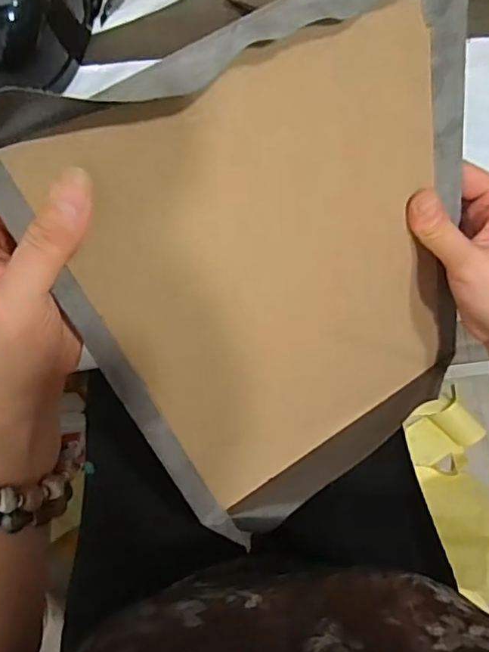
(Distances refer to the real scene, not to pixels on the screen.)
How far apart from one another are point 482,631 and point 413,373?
212 mm

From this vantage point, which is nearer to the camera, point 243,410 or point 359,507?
point 243,410

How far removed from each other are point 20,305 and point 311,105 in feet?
0.544

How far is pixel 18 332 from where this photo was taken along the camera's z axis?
233mm

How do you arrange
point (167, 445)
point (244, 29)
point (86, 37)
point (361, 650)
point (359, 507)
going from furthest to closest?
point (86, 37) → point (359, 507) → point (167, 445) → point (361, 650) → point (244, 29)

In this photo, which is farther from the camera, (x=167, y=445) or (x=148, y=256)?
(x=167, y=445)

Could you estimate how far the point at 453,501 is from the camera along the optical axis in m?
1.018

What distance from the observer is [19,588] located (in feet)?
1.134

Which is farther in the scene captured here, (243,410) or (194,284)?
(243,410)

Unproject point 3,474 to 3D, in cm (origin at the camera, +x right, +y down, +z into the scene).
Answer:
(-12.6, 7.8, 29.0)

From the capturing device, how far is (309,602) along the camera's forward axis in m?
0.314

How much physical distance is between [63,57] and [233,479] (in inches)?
17.61

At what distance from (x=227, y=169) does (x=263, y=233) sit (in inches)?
1.68

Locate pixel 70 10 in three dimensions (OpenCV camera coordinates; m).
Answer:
(-0.179, -0.318, 0.599)

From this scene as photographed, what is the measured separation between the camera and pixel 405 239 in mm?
371

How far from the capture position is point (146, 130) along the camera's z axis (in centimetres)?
24.8

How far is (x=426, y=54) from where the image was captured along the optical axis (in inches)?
12.04

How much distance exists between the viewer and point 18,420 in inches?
10.91

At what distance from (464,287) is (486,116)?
362mm

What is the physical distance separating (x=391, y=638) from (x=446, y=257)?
0.219 metres

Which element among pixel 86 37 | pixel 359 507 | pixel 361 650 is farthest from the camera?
pixel 86 37

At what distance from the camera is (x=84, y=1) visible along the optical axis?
1.983 feet

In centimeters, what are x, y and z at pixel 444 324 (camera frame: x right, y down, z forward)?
(15.5, 0.0, 45.3)
